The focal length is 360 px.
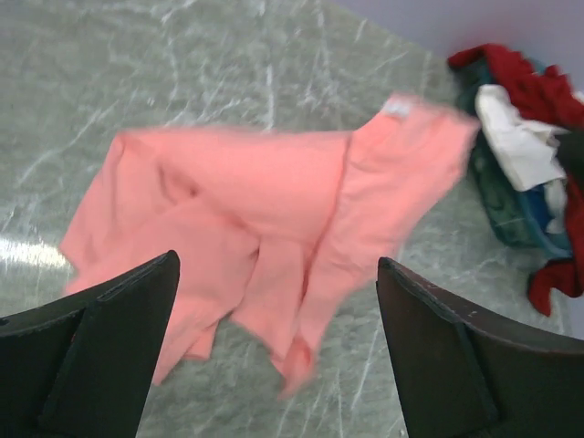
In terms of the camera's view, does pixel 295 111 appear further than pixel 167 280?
Yes

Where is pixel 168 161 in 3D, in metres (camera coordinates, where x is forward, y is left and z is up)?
(0.366, 0.125, 0.061)

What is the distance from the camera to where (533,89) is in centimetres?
54.5

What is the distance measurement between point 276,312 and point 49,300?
214mm

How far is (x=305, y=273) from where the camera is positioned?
40.1 centimetres

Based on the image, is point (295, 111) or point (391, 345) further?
point (295, 111)

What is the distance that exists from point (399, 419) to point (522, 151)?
42.3cm

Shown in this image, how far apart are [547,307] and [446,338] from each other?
690 millimetres

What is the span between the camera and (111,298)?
0.095 metres

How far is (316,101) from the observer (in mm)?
509

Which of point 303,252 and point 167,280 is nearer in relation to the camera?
point 167,280

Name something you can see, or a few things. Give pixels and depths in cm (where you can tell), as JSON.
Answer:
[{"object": "shirt", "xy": [274, 210]}, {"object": "white t-shirt", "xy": [516, 146], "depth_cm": 53.5}, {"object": "teal-blue t-shirt", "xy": [511, 219], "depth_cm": 58.7}]

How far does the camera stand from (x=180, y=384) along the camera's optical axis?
0.346 m

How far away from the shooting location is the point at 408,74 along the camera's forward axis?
0.617 m

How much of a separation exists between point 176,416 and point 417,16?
2.201 ft

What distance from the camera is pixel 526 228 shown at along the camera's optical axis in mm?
571

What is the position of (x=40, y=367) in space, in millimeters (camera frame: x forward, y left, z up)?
(69, 49, -28)

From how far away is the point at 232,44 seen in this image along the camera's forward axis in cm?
46.7
